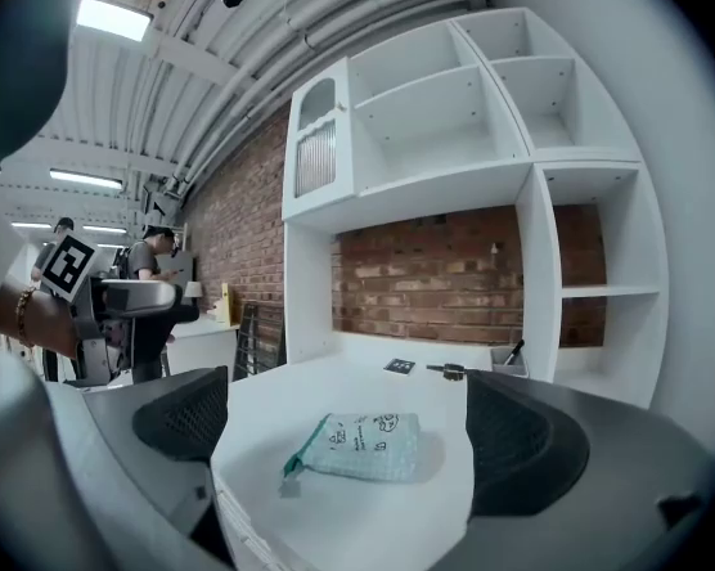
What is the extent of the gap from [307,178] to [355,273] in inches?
16.92

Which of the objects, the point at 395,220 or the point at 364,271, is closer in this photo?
the point at 395,220

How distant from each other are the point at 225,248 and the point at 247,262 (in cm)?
47.2

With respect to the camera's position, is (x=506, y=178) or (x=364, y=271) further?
(x=364, y=271)

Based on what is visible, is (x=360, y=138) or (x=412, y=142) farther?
(x=412, y=142)

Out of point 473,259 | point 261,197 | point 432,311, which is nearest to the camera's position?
point 473,259

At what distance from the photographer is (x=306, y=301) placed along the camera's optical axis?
698 mm

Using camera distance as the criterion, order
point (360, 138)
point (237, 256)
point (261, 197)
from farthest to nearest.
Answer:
point (237, 256) → point (261, 197) → point (360, 138)

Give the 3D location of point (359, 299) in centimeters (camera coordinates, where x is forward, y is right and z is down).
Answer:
(83.0, 0.9, 5.8)

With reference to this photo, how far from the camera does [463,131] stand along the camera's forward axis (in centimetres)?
52.3

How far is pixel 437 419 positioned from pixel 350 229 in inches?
27.09

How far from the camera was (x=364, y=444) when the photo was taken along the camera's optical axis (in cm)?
24.2

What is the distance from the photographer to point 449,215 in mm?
637

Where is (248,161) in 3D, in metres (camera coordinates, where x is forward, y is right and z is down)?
(1.368, -0.942, -1.098)

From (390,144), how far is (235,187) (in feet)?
5.045

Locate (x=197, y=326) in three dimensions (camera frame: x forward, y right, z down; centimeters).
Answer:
(115.7, -118.4, 31.2)

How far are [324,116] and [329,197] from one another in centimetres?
32.4

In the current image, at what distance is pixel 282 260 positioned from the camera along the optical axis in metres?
1.098

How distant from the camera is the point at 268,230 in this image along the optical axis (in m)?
1.176

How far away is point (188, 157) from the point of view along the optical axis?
1464mm

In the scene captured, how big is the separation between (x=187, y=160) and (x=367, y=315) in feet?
8.566

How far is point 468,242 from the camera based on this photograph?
608 millimetres

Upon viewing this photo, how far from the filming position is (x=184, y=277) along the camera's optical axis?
6.015ft
